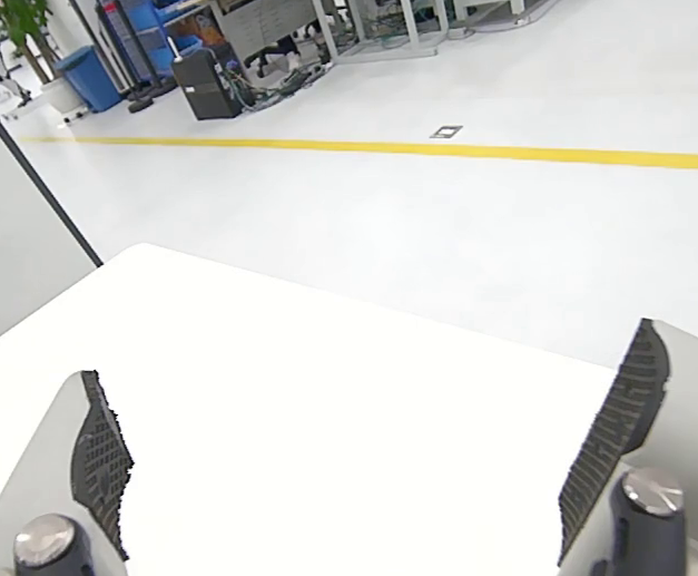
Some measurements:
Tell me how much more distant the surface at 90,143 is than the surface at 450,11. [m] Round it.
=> Something like 0.7 meters.
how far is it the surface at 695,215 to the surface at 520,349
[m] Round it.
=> Around 1.4 meters, point to point.
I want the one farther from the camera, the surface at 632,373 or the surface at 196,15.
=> The surface at 196,15 is deeper.
